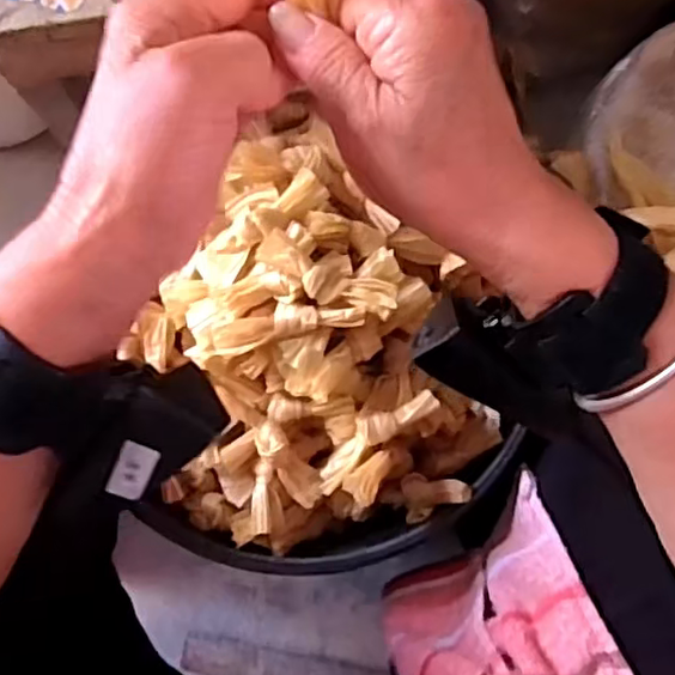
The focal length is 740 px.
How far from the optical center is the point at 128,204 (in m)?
0.21

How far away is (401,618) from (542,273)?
28.2 cm

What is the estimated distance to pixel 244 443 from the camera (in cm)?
42.5

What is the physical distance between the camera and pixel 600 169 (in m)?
0.53

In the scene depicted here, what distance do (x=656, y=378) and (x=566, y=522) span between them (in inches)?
6.21

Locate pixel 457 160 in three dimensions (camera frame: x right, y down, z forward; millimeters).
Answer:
(38, -59, 238)

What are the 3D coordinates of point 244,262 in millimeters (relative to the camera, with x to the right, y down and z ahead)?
(-53, -45, 404)

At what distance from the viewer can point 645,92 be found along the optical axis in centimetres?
52.1

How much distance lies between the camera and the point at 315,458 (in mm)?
444

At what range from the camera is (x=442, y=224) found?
0.25m

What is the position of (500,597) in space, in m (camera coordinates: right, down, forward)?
(0.084, 0.134, 0.424)

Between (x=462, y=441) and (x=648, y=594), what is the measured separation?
12.9cm

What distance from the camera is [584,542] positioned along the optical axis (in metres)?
0.39

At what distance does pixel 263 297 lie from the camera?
39.3cm

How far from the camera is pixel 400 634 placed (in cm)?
45.5

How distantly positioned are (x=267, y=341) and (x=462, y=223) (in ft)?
0.57
